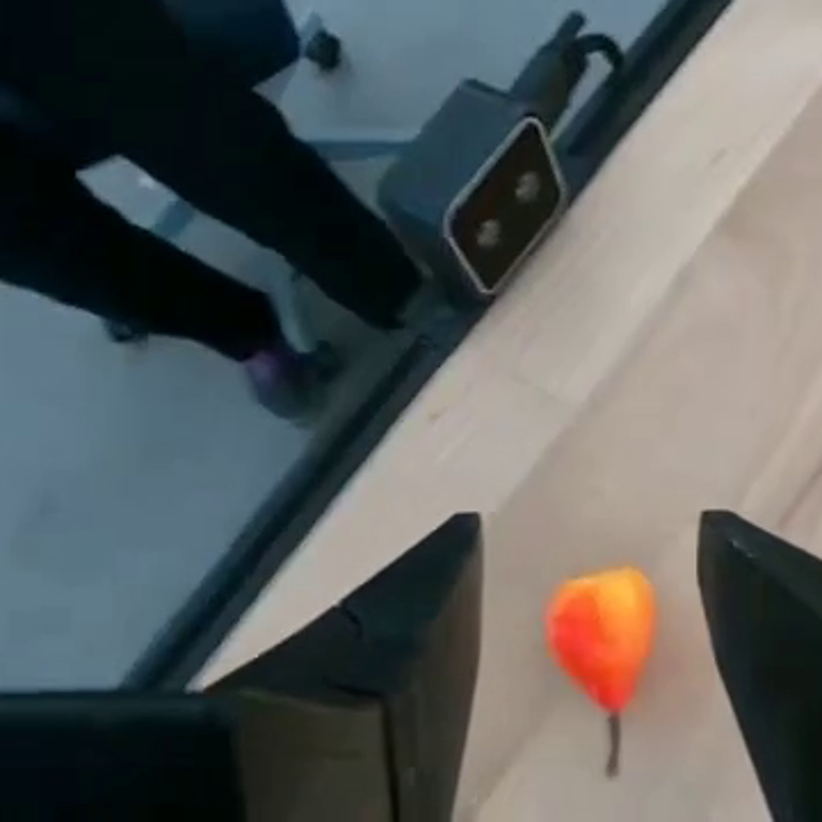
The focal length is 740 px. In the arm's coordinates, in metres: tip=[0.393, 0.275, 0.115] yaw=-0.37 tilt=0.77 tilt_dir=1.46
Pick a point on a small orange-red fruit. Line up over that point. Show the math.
Small orange-red fruit: at (599, 635)
Where the gripper would land: (638, 607)
Error right in the picture ≈ -0.010 m
Error up in the picture ≈ -0.007 m
Picture right, in the arm's axes = (cos(yaw), sin(yaw)) = (cos(-0.37), sin(-0.37)) = (0.932, -0.362)
Picture up, in the arm's axes = (-sin(yaw), cos(yaw)) = (0.362, 0.932)
Move = error right × picture right + error up × picture up = -0.010 × (0.932, -0.362) + (-0.007) × (0.362, 0.932) = (-0.012, -0.003) m
New position = tip + move = (0.393, 0.275) + (-0.012, -0.003) = (0.381, 0.272) m
Length of the move = √((-0.012)² + (-0.003)²) = 0.012 m
Lined up before moving (within 0.02 m)? 0.012 < 0.02, so yes
